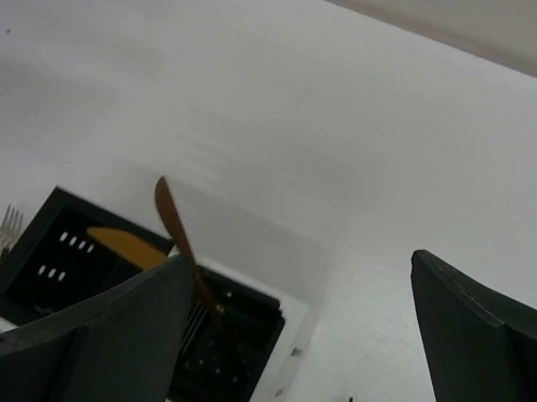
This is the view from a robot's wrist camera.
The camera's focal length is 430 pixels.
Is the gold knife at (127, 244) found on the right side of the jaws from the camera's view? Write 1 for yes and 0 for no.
0

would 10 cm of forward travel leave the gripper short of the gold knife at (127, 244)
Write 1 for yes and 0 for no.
0

